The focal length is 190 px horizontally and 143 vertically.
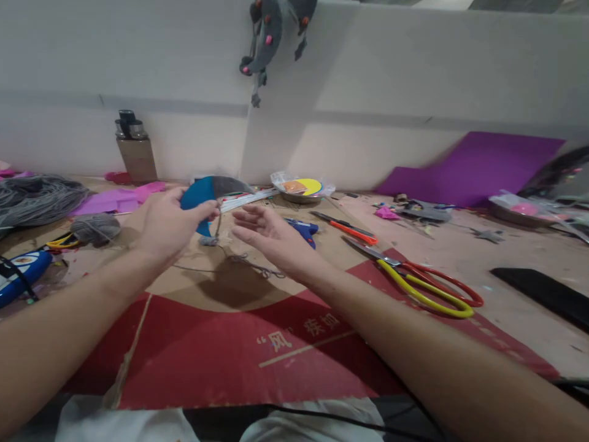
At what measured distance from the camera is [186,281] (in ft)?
0.813

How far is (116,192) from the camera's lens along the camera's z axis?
0.378 metres

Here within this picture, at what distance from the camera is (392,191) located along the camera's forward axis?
2.660 feet

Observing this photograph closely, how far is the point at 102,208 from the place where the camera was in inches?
12.90

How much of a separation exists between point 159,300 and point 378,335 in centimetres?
24.1

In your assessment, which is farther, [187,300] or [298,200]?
[298,200]

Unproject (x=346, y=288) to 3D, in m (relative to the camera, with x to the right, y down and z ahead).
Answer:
(0.047, 0.088, 0.222)

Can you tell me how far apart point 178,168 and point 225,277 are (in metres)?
0.525

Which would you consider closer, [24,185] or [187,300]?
[187,300]

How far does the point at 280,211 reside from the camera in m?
0.525

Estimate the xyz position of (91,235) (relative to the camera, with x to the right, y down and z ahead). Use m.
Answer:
(-0.320, 0.034, 0.229)

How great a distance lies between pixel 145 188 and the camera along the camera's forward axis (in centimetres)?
43.9

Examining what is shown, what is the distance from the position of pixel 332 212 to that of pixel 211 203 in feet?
1.323

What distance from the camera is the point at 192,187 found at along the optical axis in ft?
0.705

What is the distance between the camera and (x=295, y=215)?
52.0cm

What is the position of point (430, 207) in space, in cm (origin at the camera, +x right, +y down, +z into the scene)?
(38.3, -5.7, 75.9)

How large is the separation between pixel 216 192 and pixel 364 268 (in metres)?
0.314

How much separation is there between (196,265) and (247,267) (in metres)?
0.082

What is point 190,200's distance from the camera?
22.2cm

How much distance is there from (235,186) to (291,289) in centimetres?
21.0

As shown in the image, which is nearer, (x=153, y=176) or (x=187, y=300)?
(x=187, y=300)
